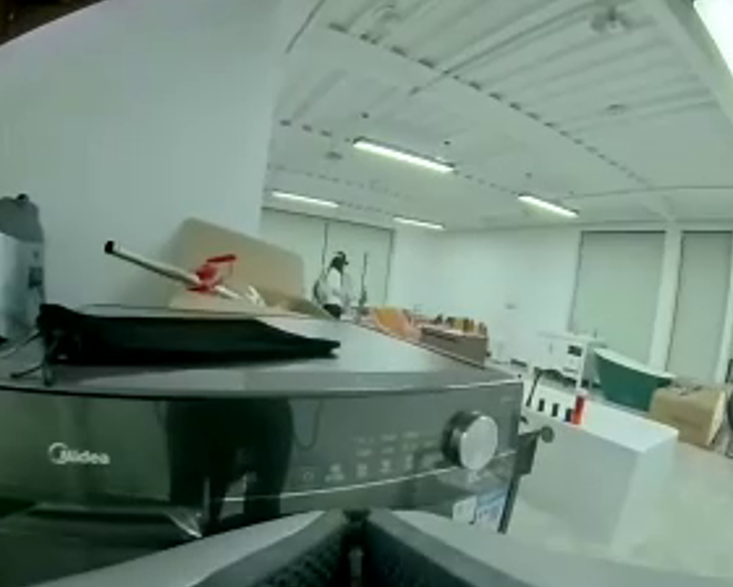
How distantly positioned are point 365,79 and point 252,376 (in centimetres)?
361.6

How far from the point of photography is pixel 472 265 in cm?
787.2

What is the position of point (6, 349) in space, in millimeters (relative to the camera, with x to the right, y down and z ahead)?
(-377, 54, 323)

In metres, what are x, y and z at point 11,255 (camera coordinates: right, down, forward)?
(-1.076, -0.134, 0.957)

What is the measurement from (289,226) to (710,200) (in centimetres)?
659.1

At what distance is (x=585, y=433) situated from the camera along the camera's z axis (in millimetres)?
2204

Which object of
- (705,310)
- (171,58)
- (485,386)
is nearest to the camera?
(485,386)

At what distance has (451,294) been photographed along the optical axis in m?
7.88

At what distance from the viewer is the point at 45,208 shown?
4.394 feet

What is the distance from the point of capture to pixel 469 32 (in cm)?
251.0

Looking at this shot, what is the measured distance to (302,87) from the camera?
3592 mm

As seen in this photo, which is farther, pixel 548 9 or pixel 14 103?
pixel 548 9

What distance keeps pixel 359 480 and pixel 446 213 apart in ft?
23.25

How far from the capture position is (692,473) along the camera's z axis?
9.571 ft

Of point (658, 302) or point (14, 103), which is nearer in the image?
point (14, 103)

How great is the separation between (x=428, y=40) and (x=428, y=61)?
0.28 m

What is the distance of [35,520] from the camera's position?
0.24 m

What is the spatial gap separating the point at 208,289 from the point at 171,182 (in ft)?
2.74

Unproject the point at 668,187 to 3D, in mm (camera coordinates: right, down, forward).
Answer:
(4054, -1471, 4589)

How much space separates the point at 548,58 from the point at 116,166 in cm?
295.9

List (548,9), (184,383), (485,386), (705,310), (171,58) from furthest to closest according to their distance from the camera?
(705,310)
(548,9)
(171,58)
(485,386)
(184,383)

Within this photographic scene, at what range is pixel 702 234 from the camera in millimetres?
5361
